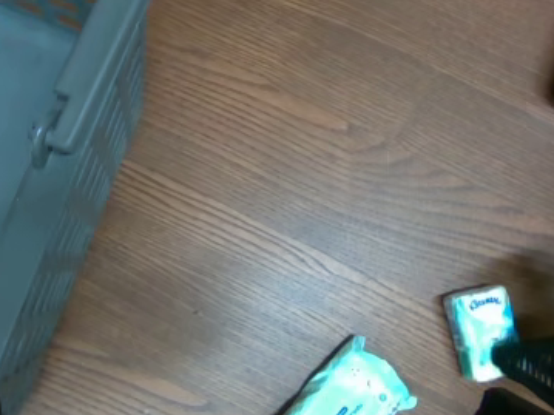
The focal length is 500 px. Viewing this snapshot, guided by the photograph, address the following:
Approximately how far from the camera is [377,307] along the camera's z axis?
1.516 ft

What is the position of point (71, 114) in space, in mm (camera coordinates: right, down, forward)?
(-81, -36, 192)

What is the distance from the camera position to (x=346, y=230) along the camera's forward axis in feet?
1.536

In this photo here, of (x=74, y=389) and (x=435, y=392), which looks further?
(x=435, y=392)

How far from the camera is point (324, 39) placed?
493mm

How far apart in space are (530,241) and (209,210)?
1.002 ft

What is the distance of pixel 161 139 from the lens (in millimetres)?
453

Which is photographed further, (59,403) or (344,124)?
(344,124)

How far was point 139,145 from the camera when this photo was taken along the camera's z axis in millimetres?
449

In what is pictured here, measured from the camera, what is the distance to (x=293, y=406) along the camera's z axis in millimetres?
424

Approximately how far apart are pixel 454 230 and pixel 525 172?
9.4cm

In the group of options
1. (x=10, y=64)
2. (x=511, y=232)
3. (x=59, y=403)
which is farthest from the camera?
(x=511, y=232)

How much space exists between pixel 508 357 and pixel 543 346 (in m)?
0.032

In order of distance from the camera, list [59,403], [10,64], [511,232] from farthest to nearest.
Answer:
[511,232] > [10,64] > [59,403]

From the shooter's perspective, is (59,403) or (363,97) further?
(363,97)

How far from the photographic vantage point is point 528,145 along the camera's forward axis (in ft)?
1.672

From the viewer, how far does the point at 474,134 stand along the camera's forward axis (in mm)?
502

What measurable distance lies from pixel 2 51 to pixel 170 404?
0.347 metres

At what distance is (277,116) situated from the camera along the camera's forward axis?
474 mm

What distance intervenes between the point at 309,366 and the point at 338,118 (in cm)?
23.0

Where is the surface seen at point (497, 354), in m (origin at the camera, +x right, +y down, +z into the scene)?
(0.189, 0.126, 0.441)

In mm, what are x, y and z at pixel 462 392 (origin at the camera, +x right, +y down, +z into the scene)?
(168, 169, 463)

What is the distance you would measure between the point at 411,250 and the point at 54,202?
349mm
